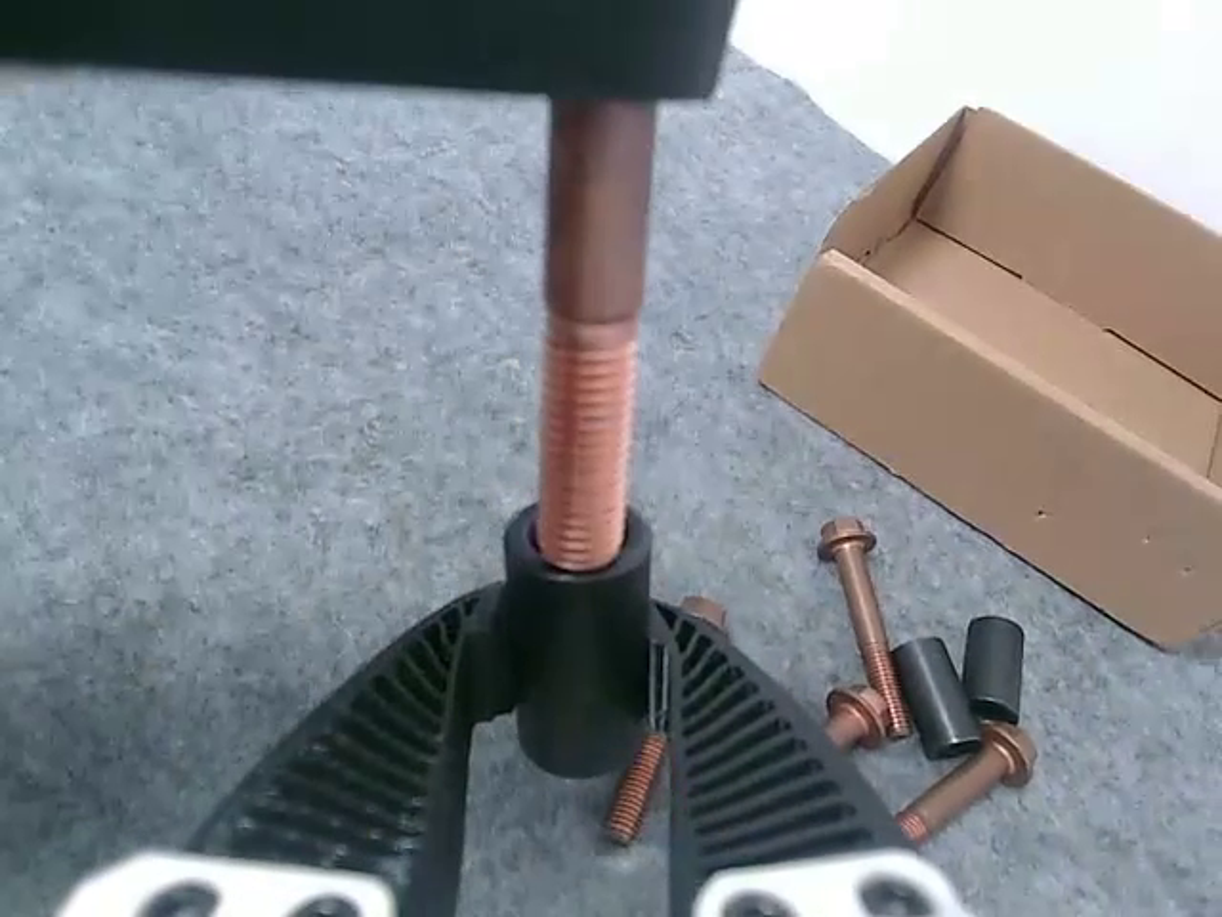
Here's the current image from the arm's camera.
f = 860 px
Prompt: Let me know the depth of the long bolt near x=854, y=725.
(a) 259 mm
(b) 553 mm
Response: (a)

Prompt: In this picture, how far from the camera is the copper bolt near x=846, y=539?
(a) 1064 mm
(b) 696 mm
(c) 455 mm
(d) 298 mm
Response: (d)

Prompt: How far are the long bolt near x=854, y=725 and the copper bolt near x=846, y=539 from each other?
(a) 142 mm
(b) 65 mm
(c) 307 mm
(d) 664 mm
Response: (b)

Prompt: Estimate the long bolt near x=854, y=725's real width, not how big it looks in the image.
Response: 17 mm

